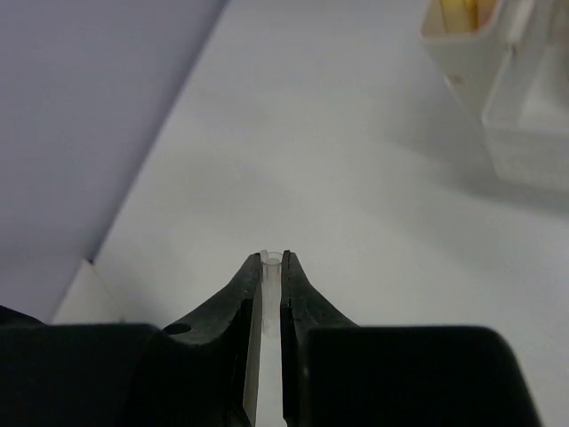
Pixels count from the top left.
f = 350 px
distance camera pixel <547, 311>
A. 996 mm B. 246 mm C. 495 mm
B. 246 mm
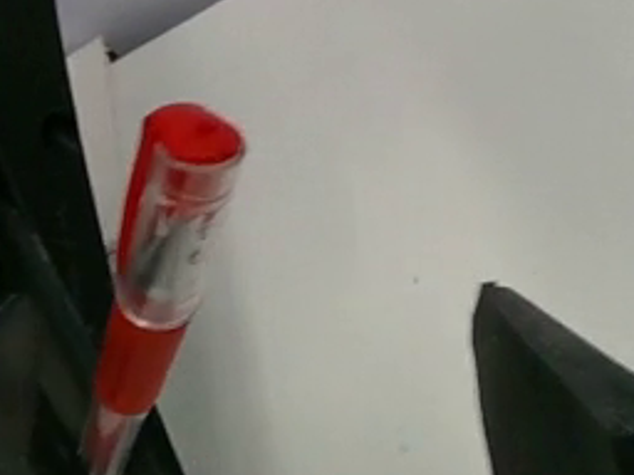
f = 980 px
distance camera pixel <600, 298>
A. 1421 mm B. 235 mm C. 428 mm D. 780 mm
C. 428 mm
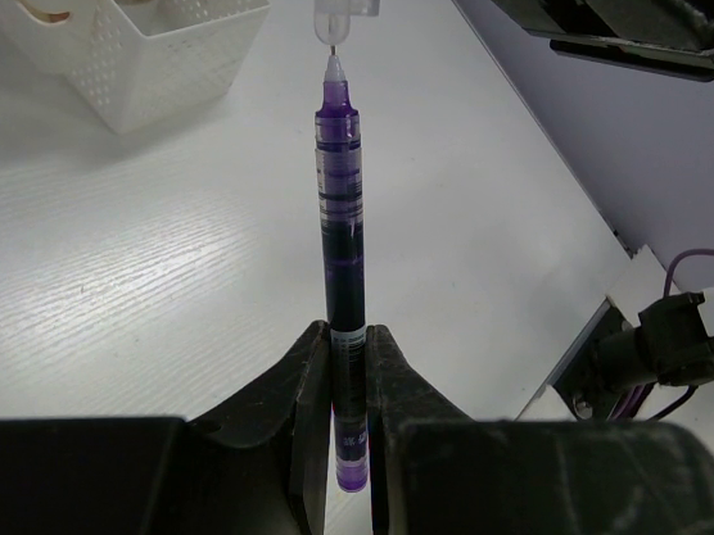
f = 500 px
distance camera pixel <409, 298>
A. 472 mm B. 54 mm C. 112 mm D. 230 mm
A. 472 mm
